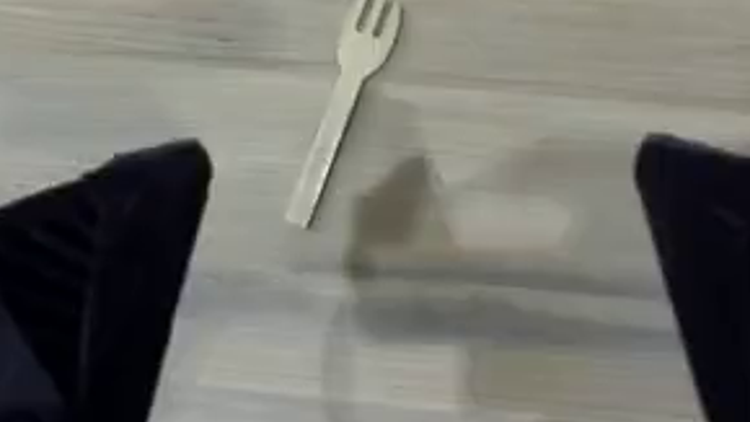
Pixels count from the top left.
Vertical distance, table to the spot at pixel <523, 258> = 0.00m
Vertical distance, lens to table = 0.43m
